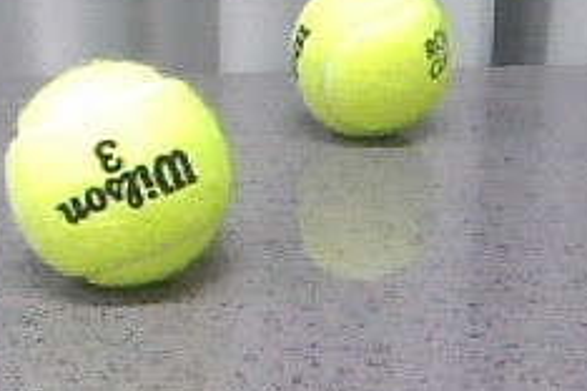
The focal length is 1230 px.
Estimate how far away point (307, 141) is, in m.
0.524
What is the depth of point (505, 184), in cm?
46.8
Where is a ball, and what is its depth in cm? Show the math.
Position in the image: (119, 164)
Edges: (13, 139), (225, 210)
Apparent size = √((225 - 13)² + (210 - 139)²) = 224 px
Actual size ≈ 6.5 cm
Distance from the camera = focal length × actual size / apparent size = 1230 × 6.5 / 224 = 35.7 cm
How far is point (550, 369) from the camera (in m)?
0.329
